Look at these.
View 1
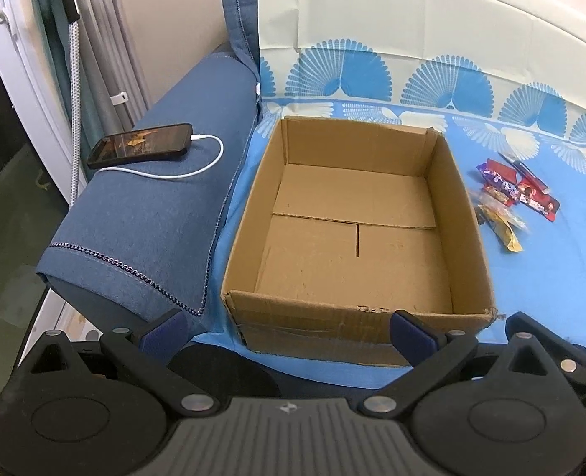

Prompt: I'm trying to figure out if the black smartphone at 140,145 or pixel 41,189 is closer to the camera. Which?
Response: The black smartphone at 140,145

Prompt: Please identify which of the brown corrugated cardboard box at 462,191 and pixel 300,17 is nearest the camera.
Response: The brown corrugated cardboard box at 462,191

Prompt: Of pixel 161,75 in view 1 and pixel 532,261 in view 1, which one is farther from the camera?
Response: Pixel 161,75 in view 1

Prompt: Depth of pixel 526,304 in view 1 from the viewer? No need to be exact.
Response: 373 mm

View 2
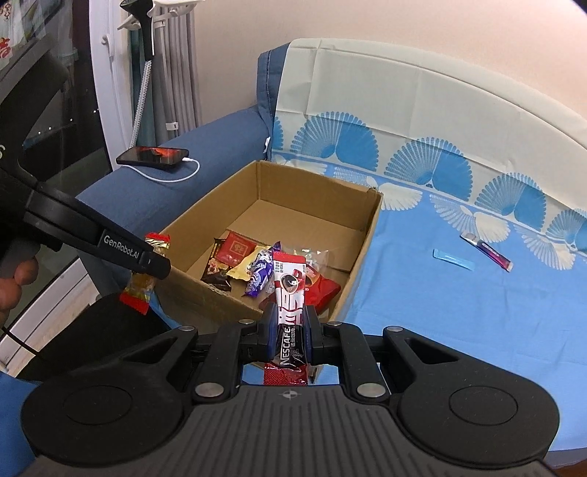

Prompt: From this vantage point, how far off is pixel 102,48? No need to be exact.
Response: 691 mm

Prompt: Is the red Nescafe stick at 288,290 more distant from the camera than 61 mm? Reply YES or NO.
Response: YES

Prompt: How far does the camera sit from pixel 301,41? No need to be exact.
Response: 658 mm

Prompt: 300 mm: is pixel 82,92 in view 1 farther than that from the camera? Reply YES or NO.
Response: YES

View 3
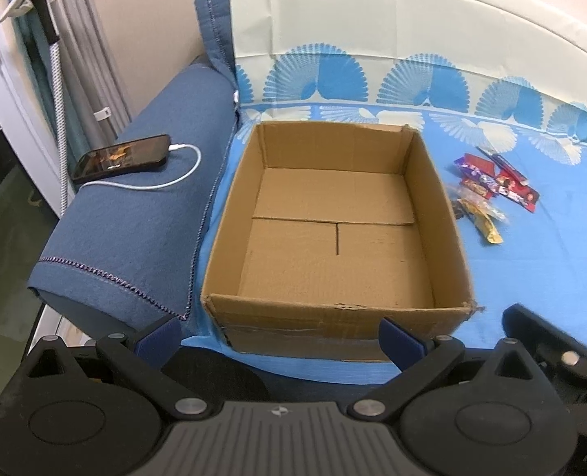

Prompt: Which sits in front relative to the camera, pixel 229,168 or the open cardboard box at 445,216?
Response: The open cardboard box at 445,216

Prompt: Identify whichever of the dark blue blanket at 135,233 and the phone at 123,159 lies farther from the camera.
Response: The phone

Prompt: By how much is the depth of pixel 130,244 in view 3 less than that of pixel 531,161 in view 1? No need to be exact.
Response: 265 mm

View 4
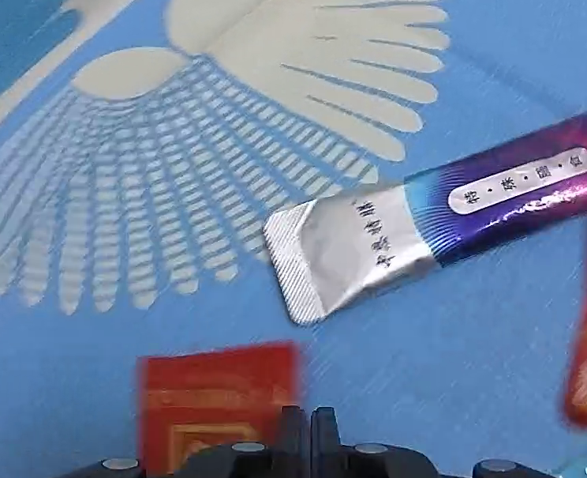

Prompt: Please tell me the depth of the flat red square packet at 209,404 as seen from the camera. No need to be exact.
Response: 170 mm

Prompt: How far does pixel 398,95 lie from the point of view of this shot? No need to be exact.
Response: 202 mm

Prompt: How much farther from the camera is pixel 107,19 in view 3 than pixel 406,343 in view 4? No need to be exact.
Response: 493 mm

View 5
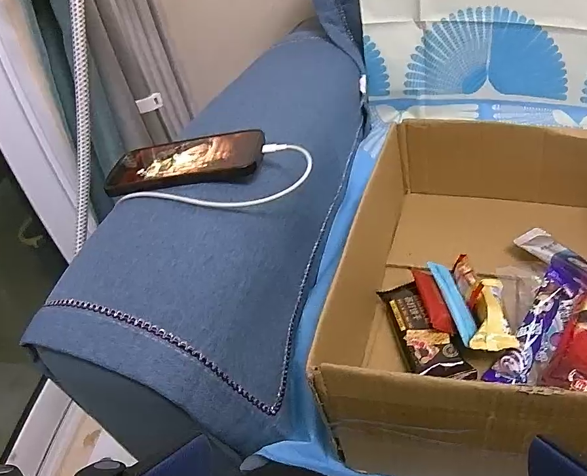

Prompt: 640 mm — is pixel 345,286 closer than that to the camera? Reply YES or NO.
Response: YES

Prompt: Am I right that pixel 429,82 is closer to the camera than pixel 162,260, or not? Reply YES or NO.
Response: NO

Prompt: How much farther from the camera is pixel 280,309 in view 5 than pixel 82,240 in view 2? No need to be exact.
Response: 310 mm

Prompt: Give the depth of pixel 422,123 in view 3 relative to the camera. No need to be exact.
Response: 678 mm

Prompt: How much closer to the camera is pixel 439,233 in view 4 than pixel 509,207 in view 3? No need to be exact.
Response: 321 mm

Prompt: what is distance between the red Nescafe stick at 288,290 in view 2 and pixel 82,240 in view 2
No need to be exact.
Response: 112 mm

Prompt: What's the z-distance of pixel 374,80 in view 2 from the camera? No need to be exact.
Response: 628 mm

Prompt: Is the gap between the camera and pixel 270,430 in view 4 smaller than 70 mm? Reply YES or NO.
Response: NO

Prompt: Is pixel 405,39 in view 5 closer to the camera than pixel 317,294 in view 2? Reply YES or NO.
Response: NO

